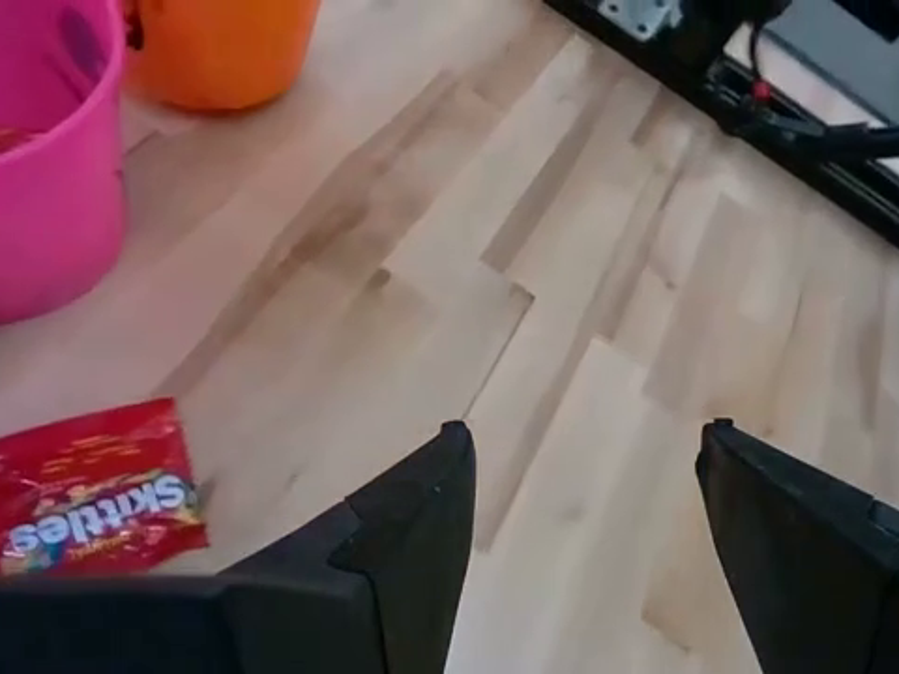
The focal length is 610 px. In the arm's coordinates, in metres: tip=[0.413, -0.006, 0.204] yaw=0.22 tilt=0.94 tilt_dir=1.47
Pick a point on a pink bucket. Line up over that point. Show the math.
Pink bucket: at (15, 178)
Going straight down, the gripper lands at: (380, 596)
Gap right in the image ≈ -0.148 m
Gap up in the image ≈ 0.103 m
Image right, in the arm's axes = (cos(yaw), sin(yaw)) = (cos(0.22), sin(0.22)) = (0.976, 0.218)
Image up, in the arm's axes = (-sin(yaw), cos(yaw)) = (-0.218, 0.976)
Move = gap right × image right + gap up × image up = -0.148 × (0.976, 0.218) + 0.103 × (-0.218, 0.976) = (-0.167, 0.068) m
Target = tip + move = (0.413, -0.006) + (-0.167, 0.068) = (0.246, 0.062) m
Distance to move = √((-0.167)² + 0.068²) = 0.180 m
Lined up to begin with (within 0.02 m)? 0.180 ≥ 0.02, so no
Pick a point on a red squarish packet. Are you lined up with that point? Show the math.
Red squarish packet: at (77, 487)
Going straight down, the gripper lands at: (380, 596)
Gap right in the image ≈ -0.126 m
Gap up in the image ≈ 0.032 m
Image right, in the arm's axes = (cos(yaw), sin(yaw)) = (cos(0.22), sin(0.22)) = (0.976, 0.218)
Image up, in the arm's axes = (-sin(yaw), cos(yaw)) = (-0.218, 0.976)
Move = gap right × image right + gap up × image up = -0.126 × (0.976, 0.218) + 0.032 × (-0.218, 0.976) = (-0.130, 0.004) m
Target = tip + move = (0.413, -0.006) + (-0.130, 0.004) = (0.283, -0.002) m
Distance to move = √((-0.130)² + 0.004²) = 0.130 m
Lined up (within 0.02 m)? 0.130 ≥ 0.02, so no
